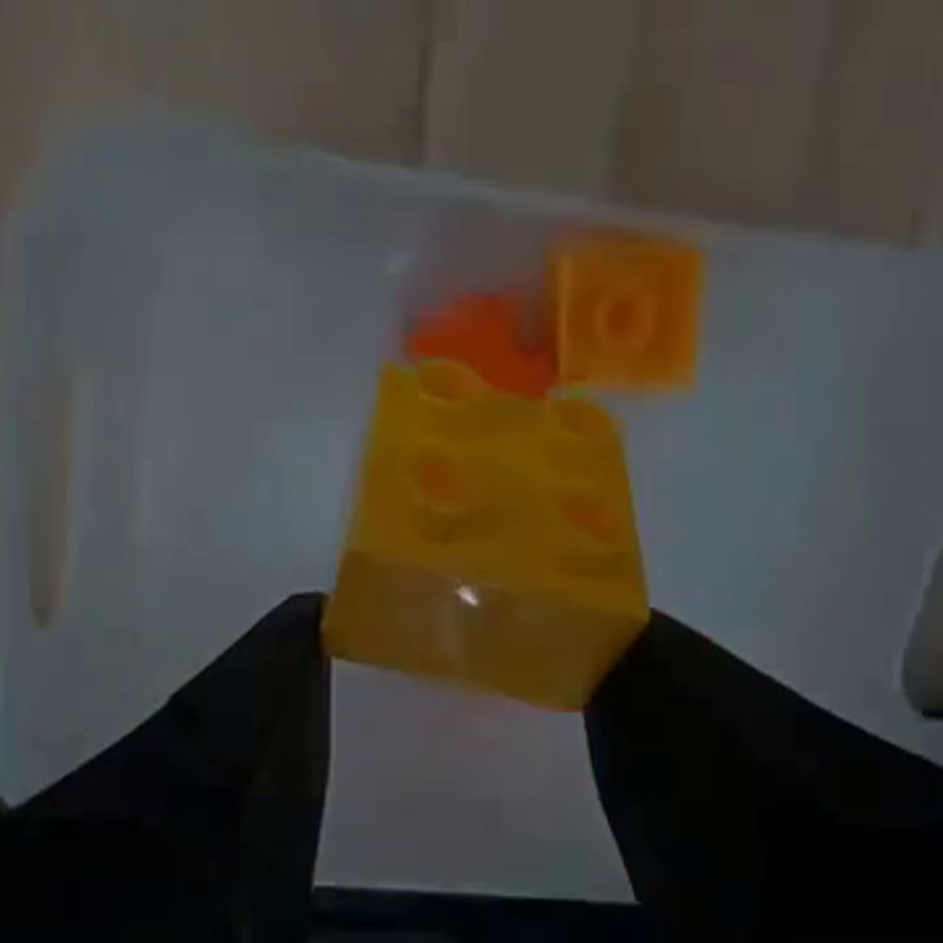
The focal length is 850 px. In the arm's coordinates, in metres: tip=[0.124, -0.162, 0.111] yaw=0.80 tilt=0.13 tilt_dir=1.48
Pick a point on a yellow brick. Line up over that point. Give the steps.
Yellow brick: pixel (488, 540)
Spot straight below the gripper: (461, 626)
Gap right in the picture ≈ -0.001 m
Gap up in the picture ≈ 0.018 m
Picture right, in the arm's axes = (cos(yaw), sin(yaw)) = (cos(0.80), sin(0.80)) = (0.697, 0.717)
Picture up, in the arm's axes = (-sin(yaw), cos(yaw)) = (-0.717, 0.697)
Move = gap right × picture right + gap up × picture up = -0.001 × (0.697, 0.717) + 0.018 × (-0.717, 0.697) = (-0.014, 0.012) m
New position = tip + move = (0.124, -0.162) + (-0.014, 0.012) = (0.110, -0.150) m
Length of the move = √((-0.014)² + 0.012²) = 0.018 m
Lined up to begin with (within 0.02 m)? 0.018 < 0.02, so yes
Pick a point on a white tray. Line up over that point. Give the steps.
White tray: pixel (192, 394)
Spot straight below the gripper: (461, 626)
Gap right in the picture ≈ -0.048 m
Gap up in the picture ≈ 0.011 m
Picture right, in the arm's axes = (cos(yaw), sin(yaw)) = (cos(0.80), sin(0.80)) = (0.697, 0.717)
Picture up, in the arm's axes = (-sin(yaw), cos(yaw)) = (-0.717, 0.697)
Move = gap right × picture right + gap up × picture up = -0.048 × (0.697, 0.717) + 0.011 × (-0.717, 0.697) = (-0.041, -0.027) m
New position = tip + move = (0.124, -0.162) + (-0.041, -0.027) = (0.083, -0.189) m
Length of the move = √((-0.041)² + (-0.027)²) = 0.049 m
Lined up to begin with (within 0.02 m)? 0.049 ≥ 0.02, so no
